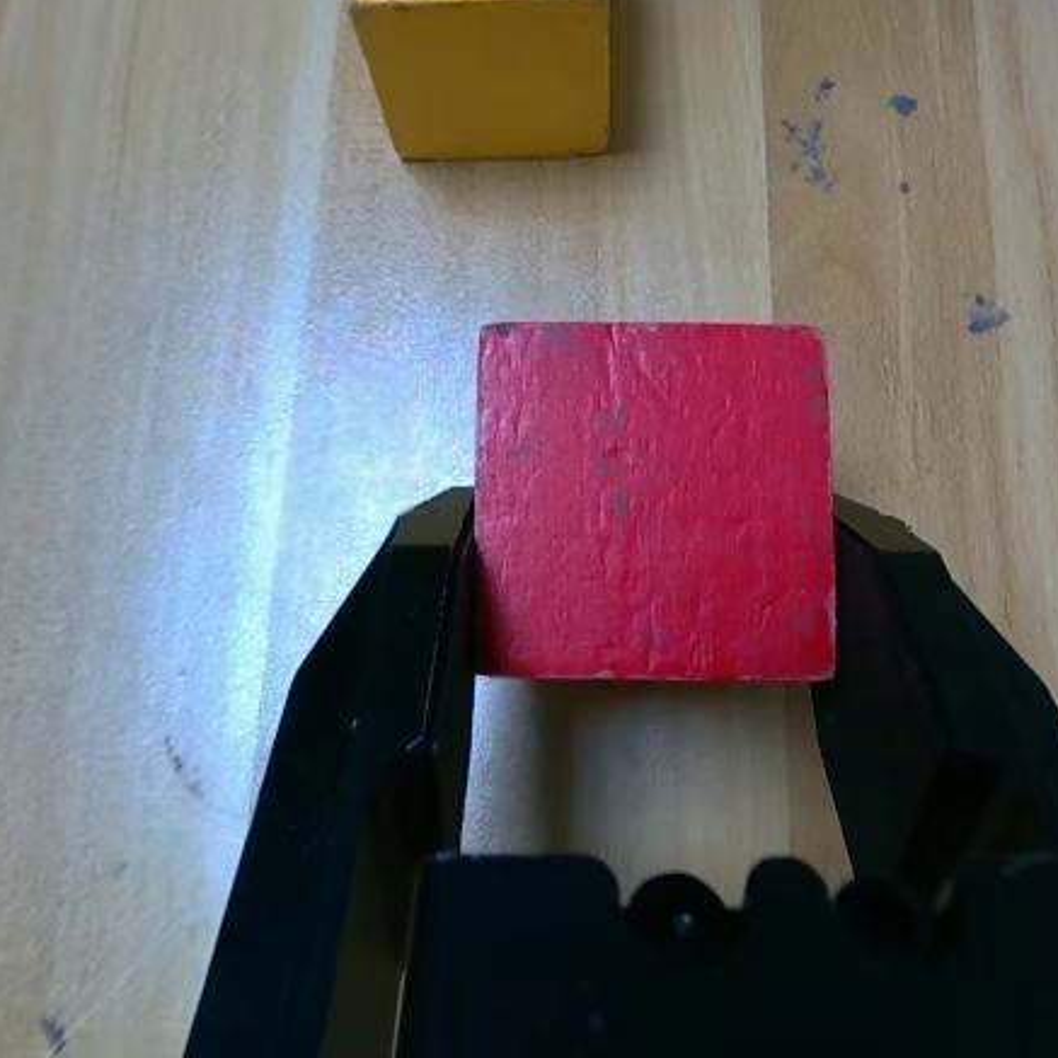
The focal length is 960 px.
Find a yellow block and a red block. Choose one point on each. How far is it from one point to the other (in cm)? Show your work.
Yellow block: at (480, 3), depth ≈ 13.9 cm
Red block: at (652, 453), depth ≈ 10.7 cm
Difference in the image plane ≈ 7.0 cm
Depth difference = 13.9 - 10.7 = 3.2 cm
Straight-line distance = √(difference in the image plane² + depth difference²) = √(7.0² + 3.2²) = 7.7 cm
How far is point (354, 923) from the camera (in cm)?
6.6
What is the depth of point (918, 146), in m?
0.169
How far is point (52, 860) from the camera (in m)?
0.142
